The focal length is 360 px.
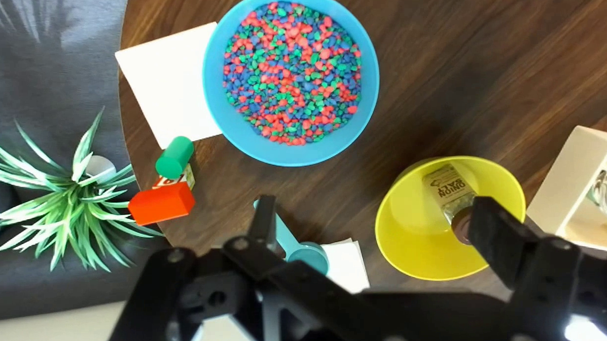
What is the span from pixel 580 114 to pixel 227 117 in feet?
1.391

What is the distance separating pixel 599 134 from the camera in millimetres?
424

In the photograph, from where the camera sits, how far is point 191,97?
16.89 inches

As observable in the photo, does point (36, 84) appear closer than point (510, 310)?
No

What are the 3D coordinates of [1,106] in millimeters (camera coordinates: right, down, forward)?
(-885, -189, 1063)

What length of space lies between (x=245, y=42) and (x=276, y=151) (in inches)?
4.67

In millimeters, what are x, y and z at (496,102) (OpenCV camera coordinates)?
(232, -83, 435)

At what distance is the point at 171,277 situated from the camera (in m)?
0.098

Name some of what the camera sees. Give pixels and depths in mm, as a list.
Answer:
- ladle (284, 234): 488 mm
- blue bowl (290, 157): 402 mm

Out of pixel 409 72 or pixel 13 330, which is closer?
pixel 409 72

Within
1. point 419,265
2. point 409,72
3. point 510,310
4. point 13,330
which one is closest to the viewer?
point 510,310

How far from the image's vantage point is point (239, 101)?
0.398 m

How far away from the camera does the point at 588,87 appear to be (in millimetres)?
427

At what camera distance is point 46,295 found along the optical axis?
3.863 ft

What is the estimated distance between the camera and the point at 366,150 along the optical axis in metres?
0.461

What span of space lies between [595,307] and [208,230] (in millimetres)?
460

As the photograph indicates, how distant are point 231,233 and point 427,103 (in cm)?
31.5

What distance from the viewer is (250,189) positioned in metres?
0.484
